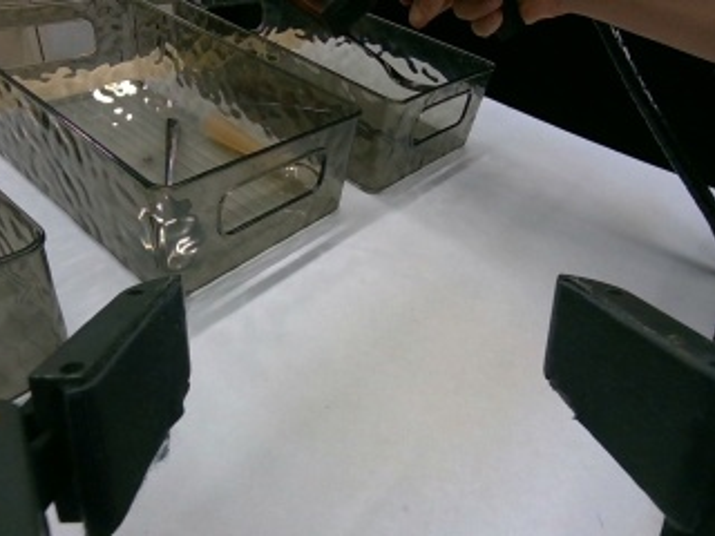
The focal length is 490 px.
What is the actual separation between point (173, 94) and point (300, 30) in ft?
0.614

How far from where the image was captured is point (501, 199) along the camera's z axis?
1.343ft

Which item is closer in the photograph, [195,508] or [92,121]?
[195,508]

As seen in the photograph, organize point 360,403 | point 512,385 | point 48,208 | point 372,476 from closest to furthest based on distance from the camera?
1. point 372,476
2. point 360,403
3. point 512,385
4. point 48,208

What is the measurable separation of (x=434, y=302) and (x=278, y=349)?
0.104 m

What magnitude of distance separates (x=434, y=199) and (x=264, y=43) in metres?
0.182

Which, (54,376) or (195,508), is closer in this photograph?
(54,376)

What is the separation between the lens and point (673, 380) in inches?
2.85

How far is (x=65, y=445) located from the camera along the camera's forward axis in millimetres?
63

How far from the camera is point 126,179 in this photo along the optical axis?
22.1cm

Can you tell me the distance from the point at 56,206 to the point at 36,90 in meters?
0.152

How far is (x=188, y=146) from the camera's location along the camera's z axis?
0.379 meters

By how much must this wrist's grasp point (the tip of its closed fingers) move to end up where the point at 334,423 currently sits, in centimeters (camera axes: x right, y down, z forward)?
(-1.4, 6.5, 11.3)

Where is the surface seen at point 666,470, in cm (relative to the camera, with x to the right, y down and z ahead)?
(4.6, 3.0, 7.4)

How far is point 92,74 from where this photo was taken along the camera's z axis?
0.410m

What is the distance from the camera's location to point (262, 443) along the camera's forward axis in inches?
8.37

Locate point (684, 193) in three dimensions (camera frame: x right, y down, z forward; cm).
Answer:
(31.2, -7.2, 47.9)

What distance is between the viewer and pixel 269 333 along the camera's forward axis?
25.9 cm

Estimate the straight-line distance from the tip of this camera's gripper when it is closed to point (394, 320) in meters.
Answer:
0.173

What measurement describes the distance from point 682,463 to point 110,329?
87 millimetres

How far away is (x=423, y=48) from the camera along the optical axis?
18.10 inches

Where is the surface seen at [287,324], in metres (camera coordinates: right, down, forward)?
(-0.039, 0.031, 0.266)

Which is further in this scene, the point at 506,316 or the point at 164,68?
the point at 164,68

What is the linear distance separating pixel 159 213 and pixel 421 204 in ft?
0.709

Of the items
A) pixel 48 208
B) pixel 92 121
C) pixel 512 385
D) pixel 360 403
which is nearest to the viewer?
pixel 360 403

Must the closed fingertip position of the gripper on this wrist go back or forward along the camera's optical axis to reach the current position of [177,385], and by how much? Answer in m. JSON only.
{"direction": "back", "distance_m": 0.023}

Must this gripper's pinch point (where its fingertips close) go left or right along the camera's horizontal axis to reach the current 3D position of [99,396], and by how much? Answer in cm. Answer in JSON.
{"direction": "left", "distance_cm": 3.8}
